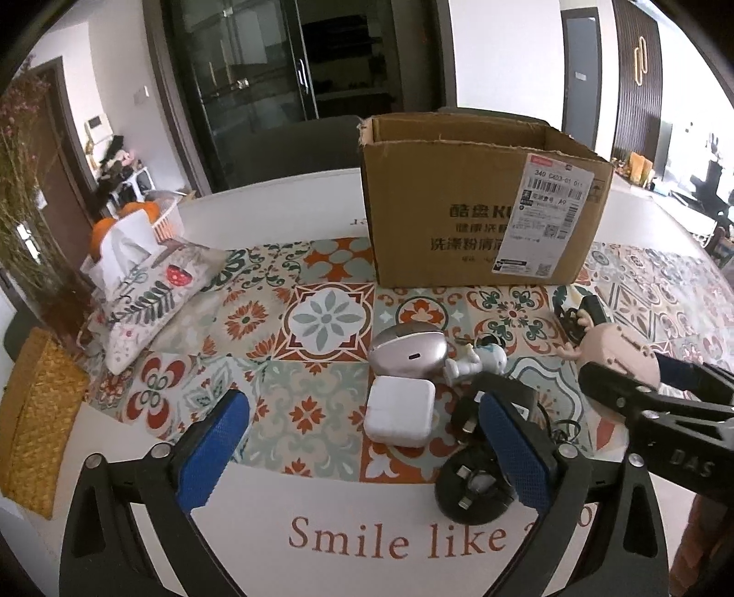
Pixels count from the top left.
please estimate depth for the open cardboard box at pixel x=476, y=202 20.1 centimetres
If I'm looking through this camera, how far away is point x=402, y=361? 20.2 centimetres
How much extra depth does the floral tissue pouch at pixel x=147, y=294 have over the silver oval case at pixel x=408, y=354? 6.4 centimetres
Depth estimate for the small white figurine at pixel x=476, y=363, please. 19.2 centimetres
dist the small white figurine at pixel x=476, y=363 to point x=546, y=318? 11.4 centimetres
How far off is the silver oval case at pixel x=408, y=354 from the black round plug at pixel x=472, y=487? 10.5 centimetres
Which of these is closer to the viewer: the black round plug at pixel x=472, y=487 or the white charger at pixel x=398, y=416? The black round plug
